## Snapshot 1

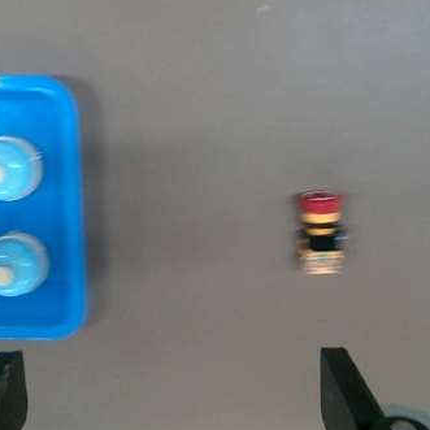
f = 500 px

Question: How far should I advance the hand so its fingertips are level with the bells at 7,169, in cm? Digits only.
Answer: 31.2

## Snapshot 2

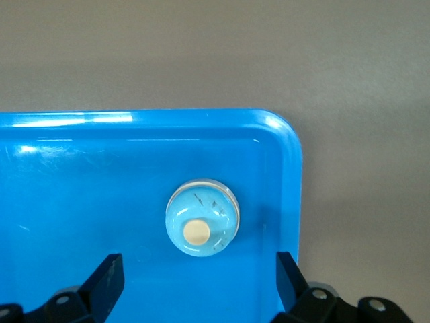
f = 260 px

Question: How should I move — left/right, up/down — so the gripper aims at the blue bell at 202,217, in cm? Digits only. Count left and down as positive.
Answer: [-0.1, -1.5]

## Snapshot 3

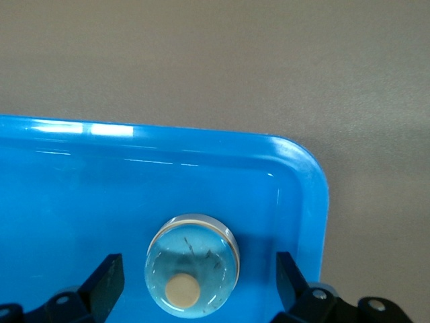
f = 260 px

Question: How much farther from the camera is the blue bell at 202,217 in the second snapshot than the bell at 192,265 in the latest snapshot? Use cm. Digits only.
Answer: 4.7

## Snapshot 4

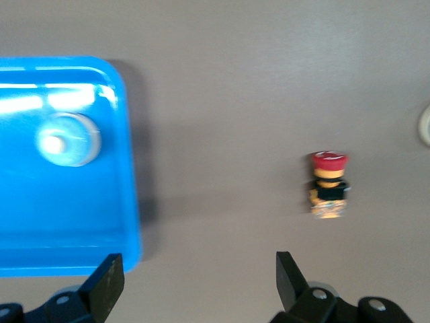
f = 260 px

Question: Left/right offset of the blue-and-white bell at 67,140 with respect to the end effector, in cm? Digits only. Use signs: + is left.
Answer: +15.0

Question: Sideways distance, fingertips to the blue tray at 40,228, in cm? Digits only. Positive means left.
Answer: +22.4

